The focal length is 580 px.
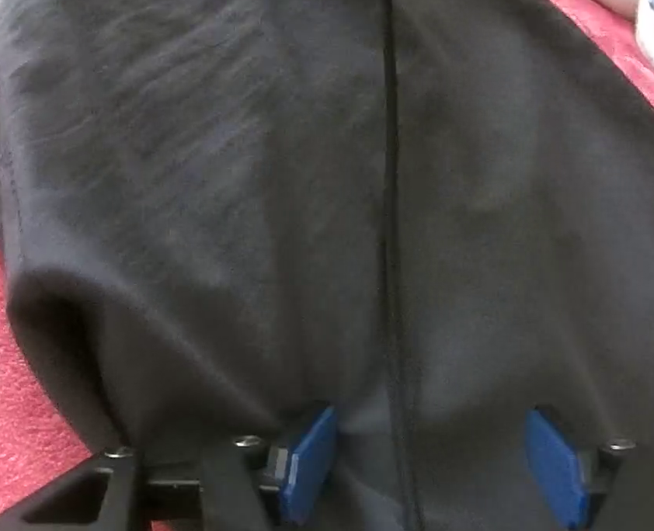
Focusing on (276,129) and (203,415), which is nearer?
(203,415)

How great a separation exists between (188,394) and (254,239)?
47 millimetres

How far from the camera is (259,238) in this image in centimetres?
15.8

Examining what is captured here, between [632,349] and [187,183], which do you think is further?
[632,349]

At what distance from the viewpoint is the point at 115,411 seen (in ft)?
0.42

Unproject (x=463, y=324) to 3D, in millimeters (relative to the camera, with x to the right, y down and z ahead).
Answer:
(40, 17, 167)

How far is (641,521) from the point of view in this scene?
6.7 cm

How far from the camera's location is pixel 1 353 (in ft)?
0.42

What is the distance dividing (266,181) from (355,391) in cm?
6.4

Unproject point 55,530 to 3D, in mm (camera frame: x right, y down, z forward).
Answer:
(-41, 37, 72)

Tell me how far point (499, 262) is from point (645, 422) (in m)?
0.08

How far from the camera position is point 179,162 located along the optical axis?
0.16m

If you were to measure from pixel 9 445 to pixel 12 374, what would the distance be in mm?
18

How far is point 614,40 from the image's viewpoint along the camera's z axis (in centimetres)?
37.2

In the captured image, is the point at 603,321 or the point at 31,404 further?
the point at 603,321

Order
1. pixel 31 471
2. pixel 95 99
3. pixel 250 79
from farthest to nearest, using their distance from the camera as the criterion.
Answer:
pixel 250 79 > pixel 95 99 > pixel 31 471

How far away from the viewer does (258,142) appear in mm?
168

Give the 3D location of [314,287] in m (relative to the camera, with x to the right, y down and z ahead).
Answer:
(-0.003, 0.006, 0.161)

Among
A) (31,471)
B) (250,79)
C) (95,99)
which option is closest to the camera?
(31,471)

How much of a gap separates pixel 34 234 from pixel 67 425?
0.04m

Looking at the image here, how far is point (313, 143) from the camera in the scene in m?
0.18

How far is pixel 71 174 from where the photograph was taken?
0.14 meters

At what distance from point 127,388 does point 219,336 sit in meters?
0.03
